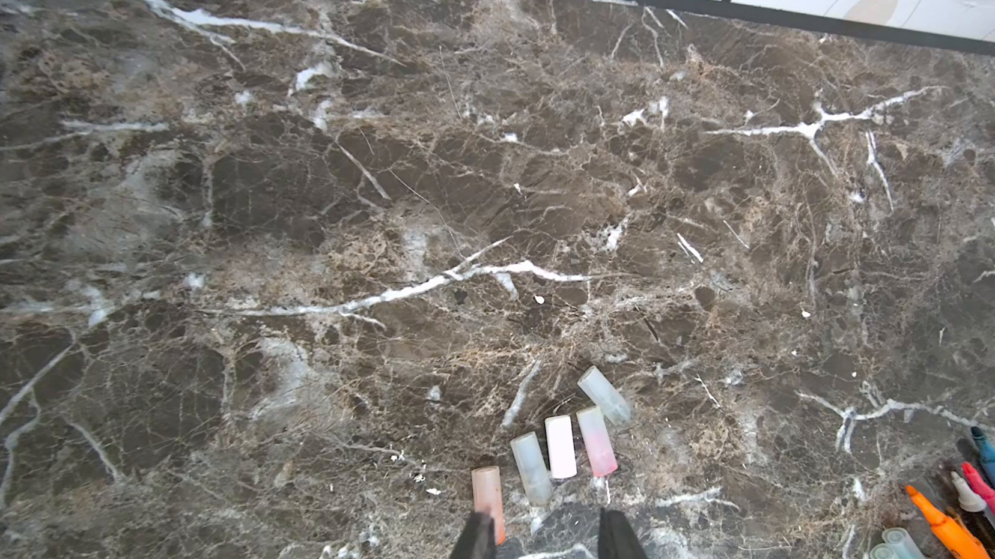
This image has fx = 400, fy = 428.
- Please estimate how far the loose pen caps lies ahead of the gripper tips along its pointing axis.
- Only counting the approach direction, the loose pen caps are forward of the fingertip plane by 0.110 m.
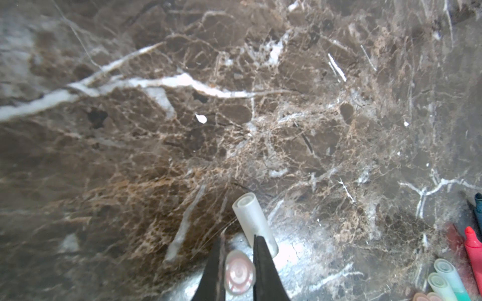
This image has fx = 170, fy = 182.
- Please estimate how far the whitish cap at pixel (254,224) lies ahead of the gripper tips along its pointing axis.
- Only counting the approach direction, the whitish cap at pixel (254,224) is forward of the fingertip plane by 0.006 m.
